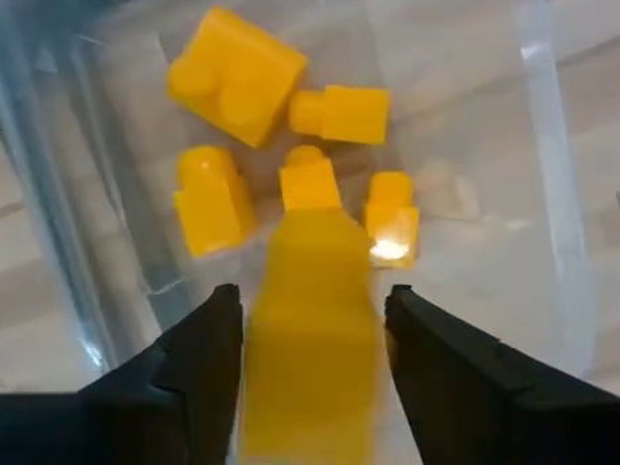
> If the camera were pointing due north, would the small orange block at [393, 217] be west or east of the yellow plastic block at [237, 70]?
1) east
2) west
1) east
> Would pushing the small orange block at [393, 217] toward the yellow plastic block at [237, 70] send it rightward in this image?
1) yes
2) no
2) no
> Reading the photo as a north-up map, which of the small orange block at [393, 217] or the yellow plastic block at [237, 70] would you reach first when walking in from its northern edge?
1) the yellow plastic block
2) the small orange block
1) the yellow plastic block
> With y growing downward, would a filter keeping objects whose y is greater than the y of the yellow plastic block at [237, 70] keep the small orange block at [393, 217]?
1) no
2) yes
2) yes
